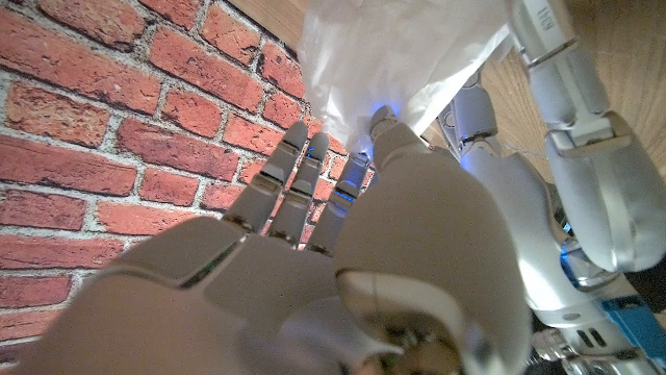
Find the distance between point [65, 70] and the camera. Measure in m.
approximately 0.304 metres
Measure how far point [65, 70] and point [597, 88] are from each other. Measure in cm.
approximately 52.1 centimetres
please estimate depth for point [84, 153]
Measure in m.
approximately 0.346 metres
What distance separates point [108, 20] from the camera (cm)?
approximately 31.0 centimetres
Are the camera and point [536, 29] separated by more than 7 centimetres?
yes
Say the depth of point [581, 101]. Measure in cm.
approximately 9.6 centimetres
